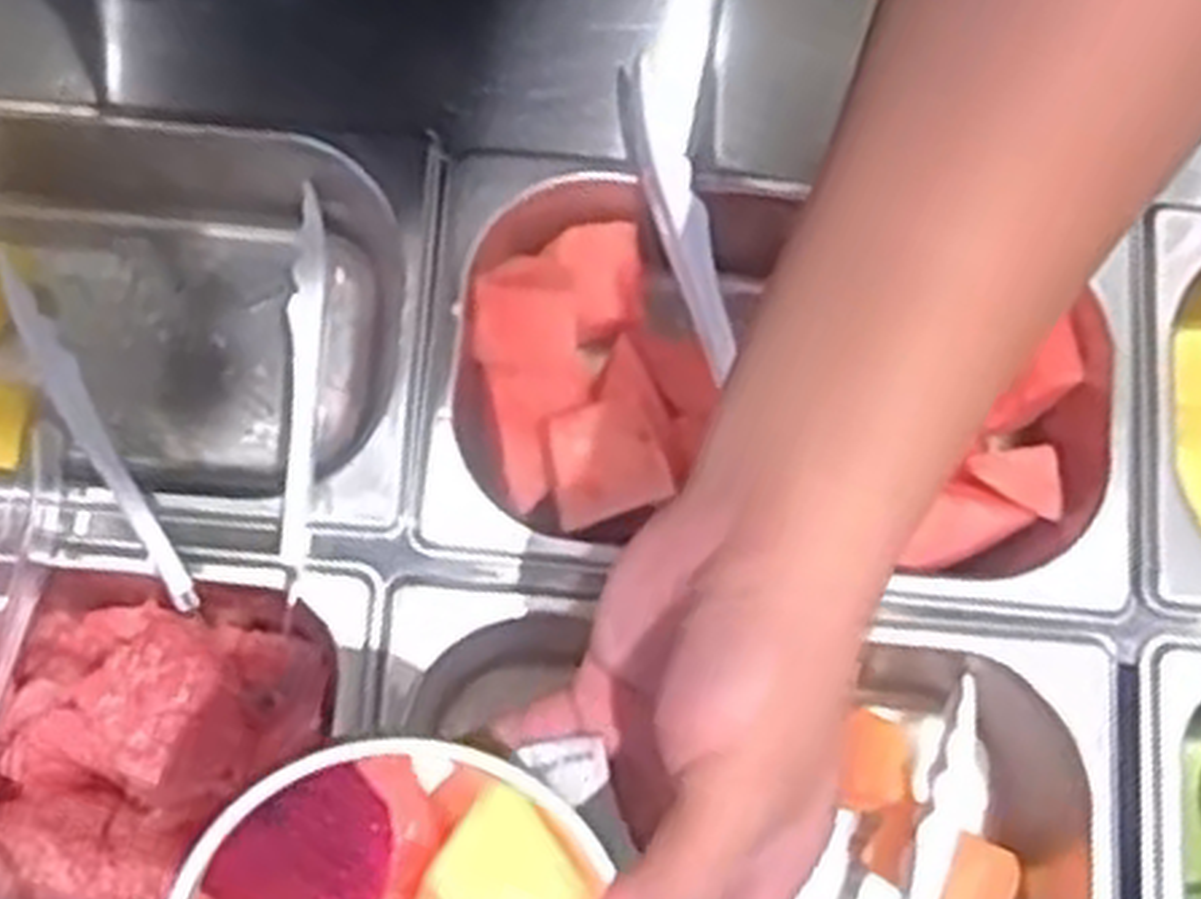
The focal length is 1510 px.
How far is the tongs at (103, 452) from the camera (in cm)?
54.0
